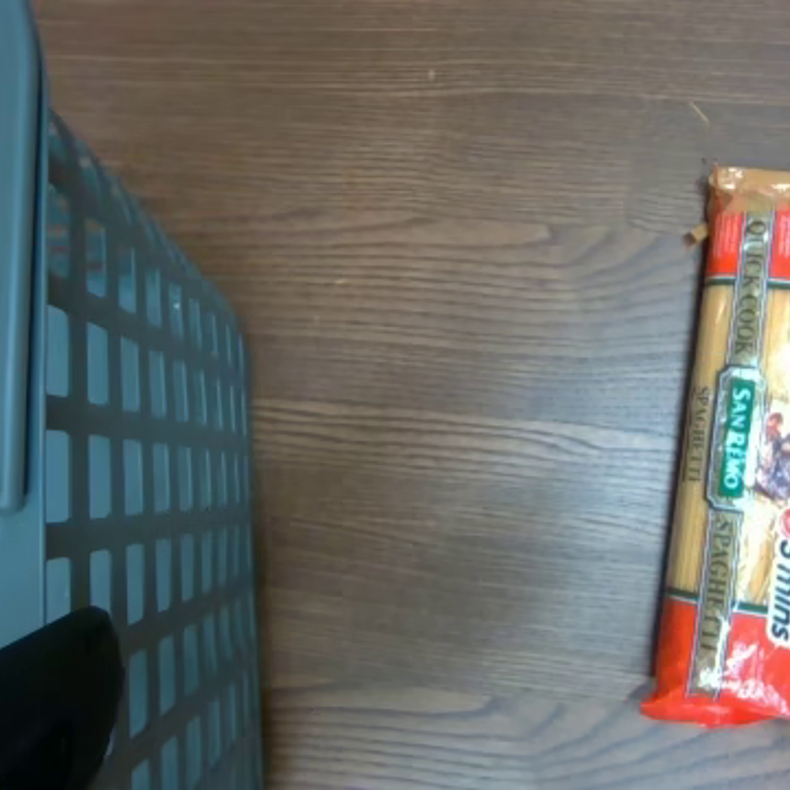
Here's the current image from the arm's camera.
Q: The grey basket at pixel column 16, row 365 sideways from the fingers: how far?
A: Looks like 11.0 cm to the left.
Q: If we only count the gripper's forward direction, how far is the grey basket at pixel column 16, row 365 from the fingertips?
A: 8.1 cm in the pointing direction.
